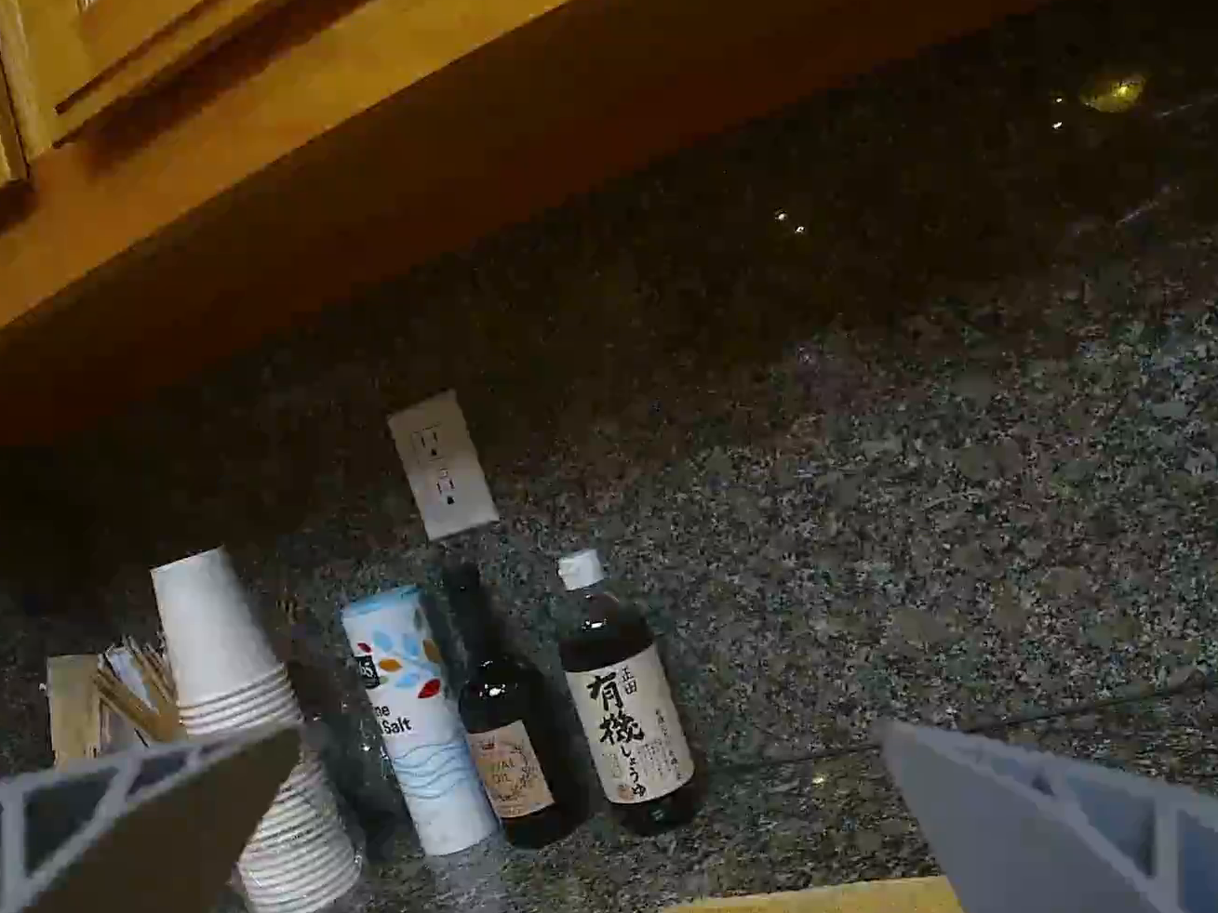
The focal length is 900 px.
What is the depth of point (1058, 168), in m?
0.545
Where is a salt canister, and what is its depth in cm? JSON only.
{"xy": [394, 646], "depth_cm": 70.2}
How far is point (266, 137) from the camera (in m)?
0.422
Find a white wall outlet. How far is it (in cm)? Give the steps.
Position in the image: (435, 448)
Endpoints: (419, 402), (464, 529)
Apparent size = √((464 − 419)² + (529 − 402)²) = 135 px
Physical size ≈ 11.1 cm
Distance from the camera = focal length × physical size ÷ apparent size = 900 × 11.1 ÷ 135 = 74.0 cm
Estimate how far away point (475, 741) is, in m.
0.673
